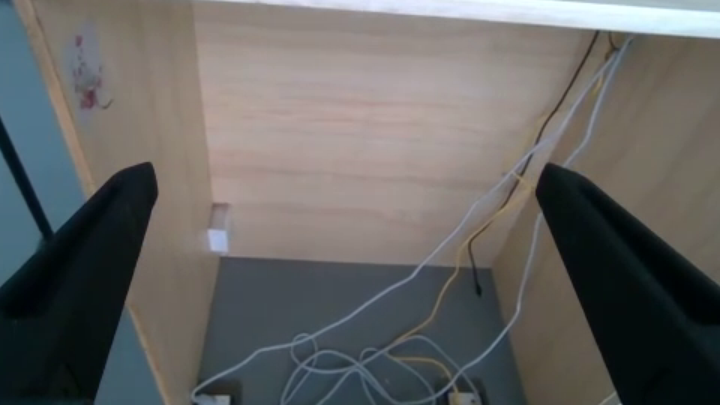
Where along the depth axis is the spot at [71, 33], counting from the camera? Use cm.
About 38.4 cm.
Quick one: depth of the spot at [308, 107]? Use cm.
About 99.2 cm.
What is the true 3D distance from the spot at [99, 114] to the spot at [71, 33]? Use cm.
About 8.8 cm.
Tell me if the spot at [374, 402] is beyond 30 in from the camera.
Yep.
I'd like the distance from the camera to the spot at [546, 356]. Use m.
About 1.124 m.
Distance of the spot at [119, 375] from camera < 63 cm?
Nope.
